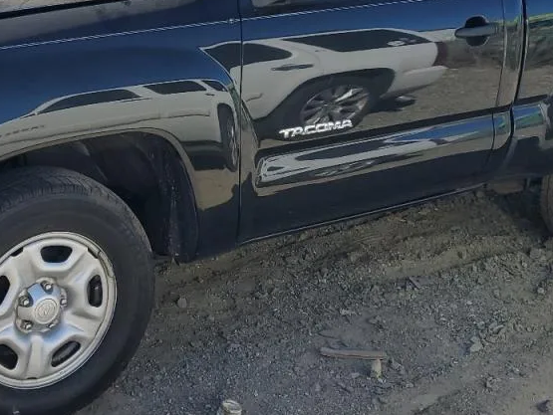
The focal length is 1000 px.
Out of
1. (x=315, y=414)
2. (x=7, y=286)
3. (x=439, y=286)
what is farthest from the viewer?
(x=439, y=286)

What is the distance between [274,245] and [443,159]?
968 mm

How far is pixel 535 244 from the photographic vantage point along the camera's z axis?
493 cm

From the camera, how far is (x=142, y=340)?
3633mm

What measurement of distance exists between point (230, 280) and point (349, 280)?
0.51 metres

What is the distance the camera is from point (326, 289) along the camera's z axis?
4.20 metres

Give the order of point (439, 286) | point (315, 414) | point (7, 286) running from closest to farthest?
point (7, 286) → point (315, 414) → point (439, 286)

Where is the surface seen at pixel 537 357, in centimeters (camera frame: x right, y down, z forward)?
(97, 55, 391)

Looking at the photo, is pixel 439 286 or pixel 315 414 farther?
pixel 439 286

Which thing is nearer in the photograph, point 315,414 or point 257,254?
point 315,414

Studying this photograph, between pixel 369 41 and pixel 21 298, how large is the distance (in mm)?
1468

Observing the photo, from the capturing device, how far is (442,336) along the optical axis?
3979 millimetres

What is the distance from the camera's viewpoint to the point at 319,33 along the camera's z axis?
130 inches

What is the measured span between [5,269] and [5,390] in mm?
380

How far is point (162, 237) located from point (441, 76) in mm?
1217

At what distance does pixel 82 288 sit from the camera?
2.96 meters

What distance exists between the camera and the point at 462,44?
3.74 m

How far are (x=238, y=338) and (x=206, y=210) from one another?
741 mm

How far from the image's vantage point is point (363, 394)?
3.52 metres

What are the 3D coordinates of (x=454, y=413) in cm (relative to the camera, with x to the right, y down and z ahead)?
(59, 68, 348)

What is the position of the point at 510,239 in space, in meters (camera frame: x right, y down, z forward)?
(1.12, 0.14, 4.96)

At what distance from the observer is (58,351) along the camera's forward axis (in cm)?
301

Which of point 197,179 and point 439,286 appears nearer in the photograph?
point 197,179
